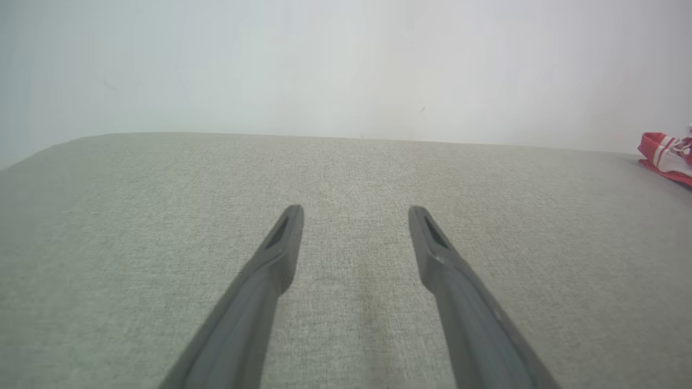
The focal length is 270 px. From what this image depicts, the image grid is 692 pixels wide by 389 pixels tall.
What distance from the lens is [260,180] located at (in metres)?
0.242

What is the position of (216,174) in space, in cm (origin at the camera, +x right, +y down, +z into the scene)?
(-12.4, -3.1, 24.9)

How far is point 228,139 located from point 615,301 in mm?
394

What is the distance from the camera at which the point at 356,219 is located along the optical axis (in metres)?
0.206

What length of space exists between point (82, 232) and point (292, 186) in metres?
0.158

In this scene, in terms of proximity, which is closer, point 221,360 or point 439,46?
point 221,360

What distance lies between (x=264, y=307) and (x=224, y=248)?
119 mm

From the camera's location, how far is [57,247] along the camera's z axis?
0.169m

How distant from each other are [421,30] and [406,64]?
5.7 cm

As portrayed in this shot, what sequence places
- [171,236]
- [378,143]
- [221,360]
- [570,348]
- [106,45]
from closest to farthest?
1. [221,360]
2. [570,348]
3. [171,236]
4. [378,143]
5. [106,45]

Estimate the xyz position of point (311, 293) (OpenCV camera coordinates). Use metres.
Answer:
(-0.021, 0.051, 0.153)

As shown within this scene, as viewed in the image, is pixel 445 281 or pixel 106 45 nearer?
pixel 445 281

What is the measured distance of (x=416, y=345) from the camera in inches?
5.35

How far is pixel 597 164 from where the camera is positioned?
1.122 feet

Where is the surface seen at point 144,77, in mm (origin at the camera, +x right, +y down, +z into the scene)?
(-356, -227, 445)

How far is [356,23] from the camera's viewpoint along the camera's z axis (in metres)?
0.434

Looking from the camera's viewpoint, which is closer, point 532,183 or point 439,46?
point 532,183

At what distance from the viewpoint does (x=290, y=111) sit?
506 millimetres

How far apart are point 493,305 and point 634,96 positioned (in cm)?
82.9

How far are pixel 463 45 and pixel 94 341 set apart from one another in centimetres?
60.4

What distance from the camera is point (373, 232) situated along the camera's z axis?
0.196 m

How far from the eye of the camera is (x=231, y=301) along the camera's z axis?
67 millimetres

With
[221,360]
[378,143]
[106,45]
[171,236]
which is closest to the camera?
[221,360]
